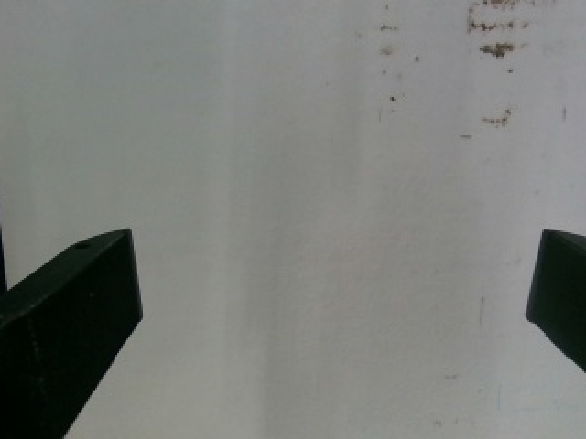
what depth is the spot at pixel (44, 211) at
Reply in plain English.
189 millimetres or so.

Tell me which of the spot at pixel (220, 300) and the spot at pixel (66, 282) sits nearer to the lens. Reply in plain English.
The closer one is the spot at pixel (66, 282).

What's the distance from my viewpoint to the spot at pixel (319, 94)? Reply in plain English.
Around 188 millimetres.

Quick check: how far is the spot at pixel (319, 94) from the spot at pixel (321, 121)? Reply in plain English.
approx 13 millimetres

